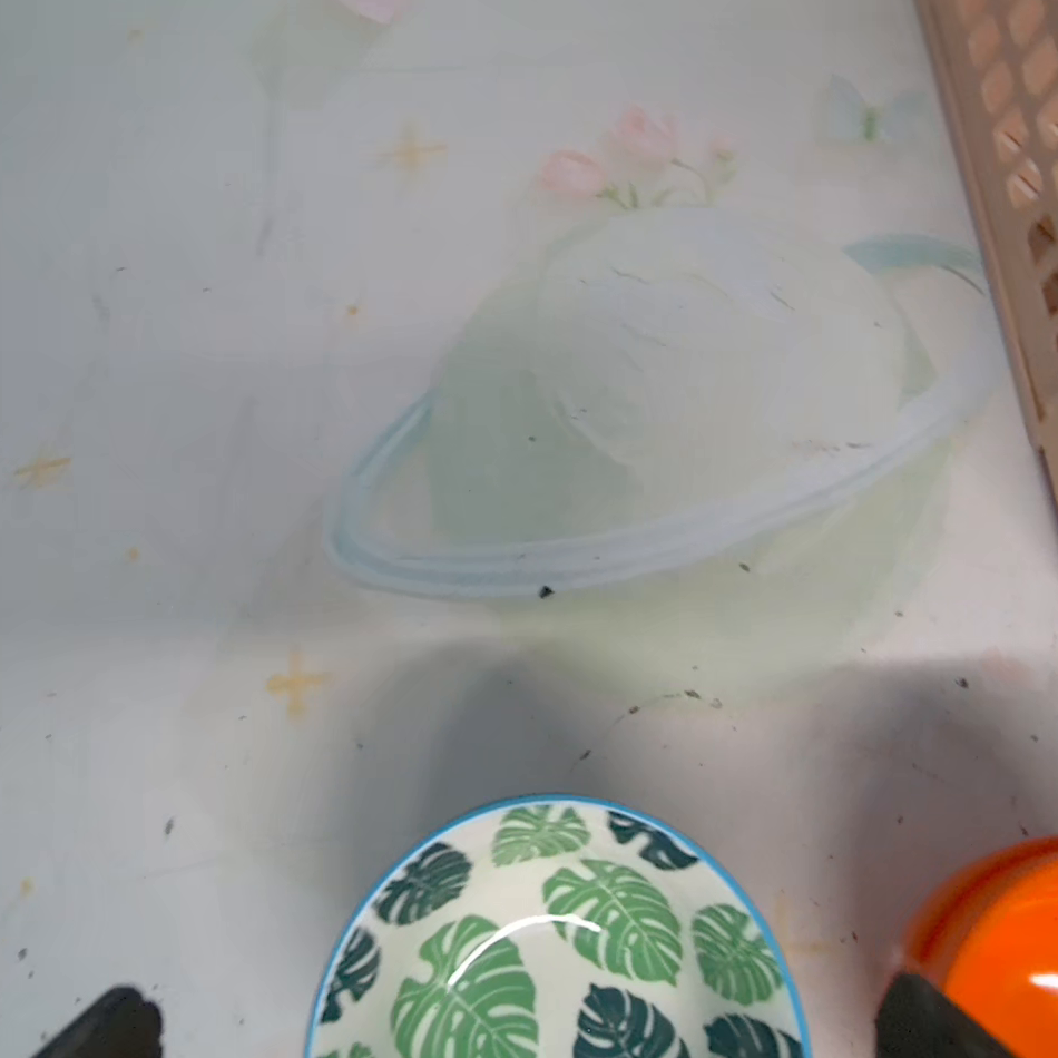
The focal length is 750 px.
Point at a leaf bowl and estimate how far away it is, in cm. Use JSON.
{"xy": [555, 1032], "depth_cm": 22.0}
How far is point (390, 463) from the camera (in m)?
0.29
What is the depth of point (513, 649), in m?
0.27
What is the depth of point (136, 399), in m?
0.30
